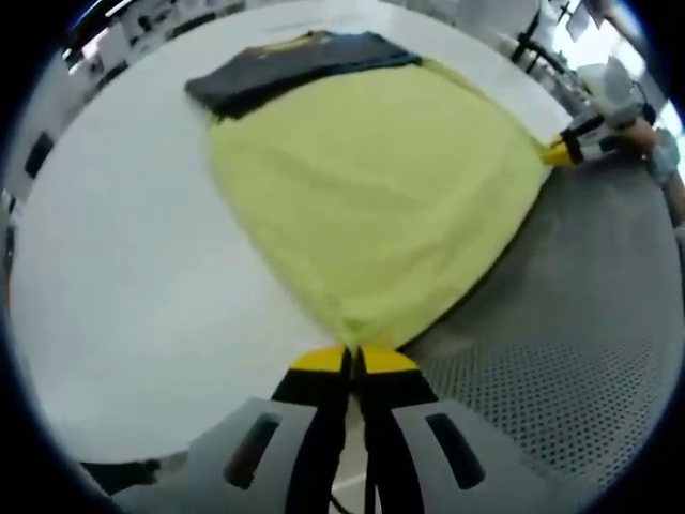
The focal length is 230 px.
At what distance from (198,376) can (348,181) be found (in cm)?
16.4

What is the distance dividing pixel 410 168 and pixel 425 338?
0.393 feet

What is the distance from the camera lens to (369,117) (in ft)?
0.581

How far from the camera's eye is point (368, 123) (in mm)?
174

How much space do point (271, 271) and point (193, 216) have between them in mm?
79

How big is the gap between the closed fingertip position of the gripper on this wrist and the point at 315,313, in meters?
0.023

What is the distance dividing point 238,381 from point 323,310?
0.071 m

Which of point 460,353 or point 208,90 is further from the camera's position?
point 208,90

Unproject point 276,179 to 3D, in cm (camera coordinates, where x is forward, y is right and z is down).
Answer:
(14.7, -5.1, -5.0)

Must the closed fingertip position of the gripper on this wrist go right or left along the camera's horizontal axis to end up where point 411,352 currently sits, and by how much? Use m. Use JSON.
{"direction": "right", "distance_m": 0.039}

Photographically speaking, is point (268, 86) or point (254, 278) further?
point (268, 86)

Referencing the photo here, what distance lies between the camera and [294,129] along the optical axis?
6.41 inches

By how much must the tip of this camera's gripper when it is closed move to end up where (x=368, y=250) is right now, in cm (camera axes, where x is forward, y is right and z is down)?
(1.2, 1.3, -5.1)

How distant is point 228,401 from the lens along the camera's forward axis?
4.03 inches

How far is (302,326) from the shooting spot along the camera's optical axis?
125mm

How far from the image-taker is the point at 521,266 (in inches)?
6.38

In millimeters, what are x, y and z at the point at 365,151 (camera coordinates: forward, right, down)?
(160, 11, -75)

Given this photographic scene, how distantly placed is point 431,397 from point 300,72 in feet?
0.973

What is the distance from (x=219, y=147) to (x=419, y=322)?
0.193 m

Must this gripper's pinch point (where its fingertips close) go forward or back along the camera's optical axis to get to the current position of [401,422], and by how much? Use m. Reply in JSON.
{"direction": "back", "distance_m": 0.069}

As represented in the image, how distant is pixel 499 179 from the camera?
0.583ft

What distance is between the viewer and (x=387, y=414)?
60 millimetres

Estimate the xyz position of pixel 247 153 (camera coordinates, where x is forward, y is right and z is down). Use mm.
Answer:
(152, -80, -75)

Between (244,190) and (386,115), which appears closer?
(244,190)

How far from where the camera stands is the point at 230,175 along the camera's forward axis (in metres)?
0.147
